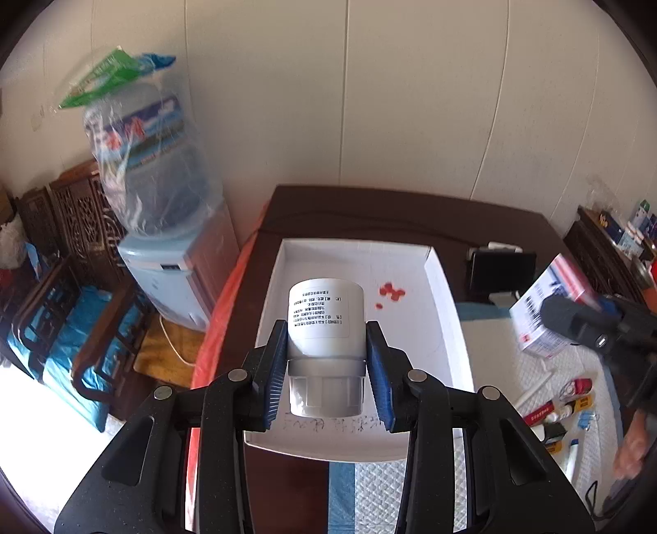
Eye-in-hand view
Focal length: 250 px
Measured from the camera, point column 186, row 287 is 21.6 inches away.
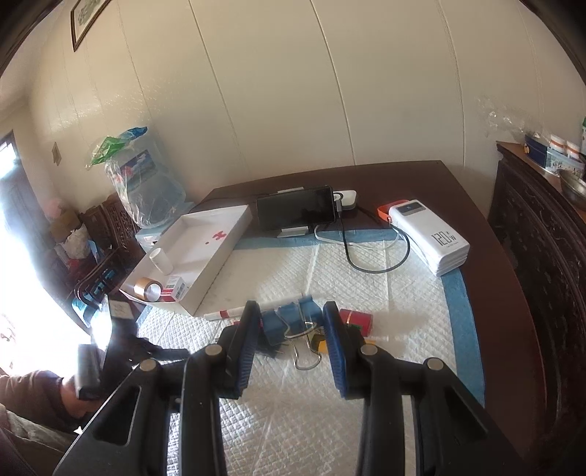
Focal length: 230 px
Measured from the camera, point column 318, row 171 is 26.7 inches away.
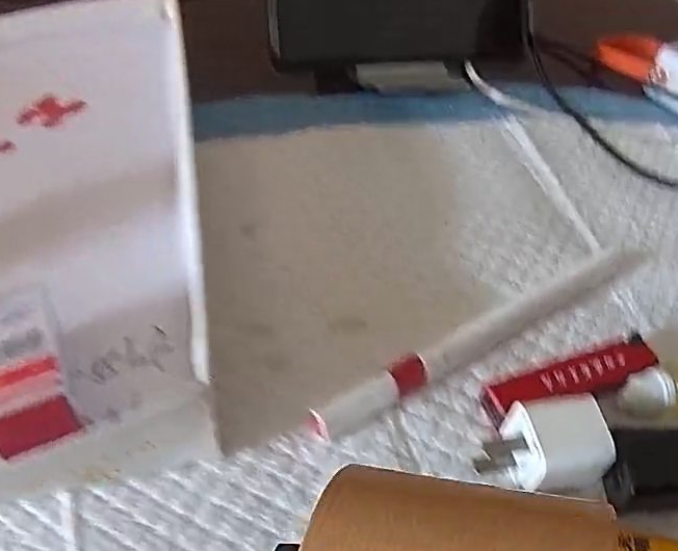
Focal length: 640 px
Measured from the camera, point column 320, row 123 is 13.2 inches away.
